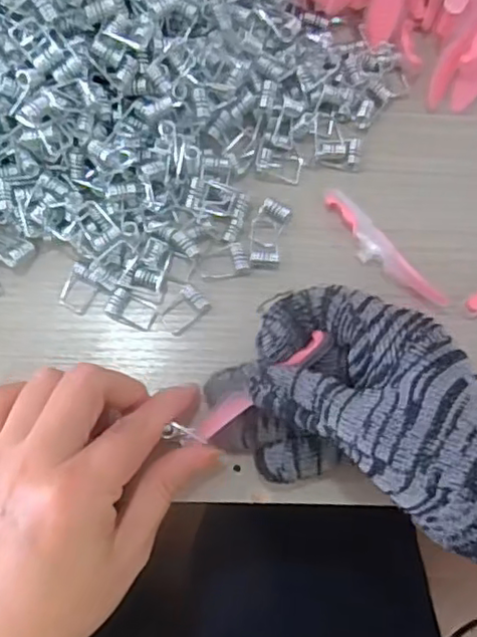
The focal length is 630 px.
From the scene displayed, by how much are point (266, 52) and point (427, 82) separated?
0.278 ft

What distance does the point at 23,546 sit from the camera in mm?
228

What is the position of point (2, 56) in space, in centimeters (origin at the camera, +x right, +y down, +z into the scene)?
(-10.2, -11.2, 28.8)

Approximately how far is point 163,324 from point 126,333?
1.8 cm

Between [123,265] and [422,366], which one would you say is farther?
[123,265]

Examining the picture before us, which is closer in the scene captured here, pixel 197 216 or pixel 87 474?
pixel 87 474

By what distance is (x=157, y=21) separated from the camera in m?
0.307

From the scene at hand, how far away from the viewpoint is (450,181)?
1.112ft

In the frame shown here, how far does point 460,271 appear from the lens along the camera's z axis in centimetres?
32.2

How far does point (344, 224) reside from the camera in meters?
0.320

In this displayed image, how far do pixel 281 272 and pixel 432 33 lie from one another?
150 mm

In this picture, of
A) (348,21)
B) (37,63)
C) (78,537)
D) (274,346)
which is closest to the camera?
(78,537)

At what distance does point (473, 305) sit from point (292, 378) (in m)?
0.112

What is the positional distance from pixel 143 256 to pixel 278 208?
7.0 cm

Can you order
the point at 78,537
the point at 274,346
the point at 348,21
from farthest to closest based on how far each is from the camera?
the point at 348,21 > the point at 274,346 > the point at 78,537

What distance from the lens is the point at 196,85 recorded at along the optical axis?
1.017 feet

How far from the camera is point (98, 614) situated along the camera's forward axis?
0.248 meters

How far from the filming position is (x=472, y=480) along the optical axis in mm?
215

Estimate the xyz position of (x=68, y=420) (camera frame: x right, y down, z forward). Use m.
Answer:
(-0.067, 0.041, 0.247)

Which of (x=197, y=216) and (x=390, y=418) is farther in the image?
(x=197, y=216)

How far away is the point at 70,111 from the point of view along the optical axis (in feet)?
0.978

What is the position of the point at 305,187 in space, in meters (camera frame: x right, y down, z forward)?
(0.033, -0.064, 0.327)
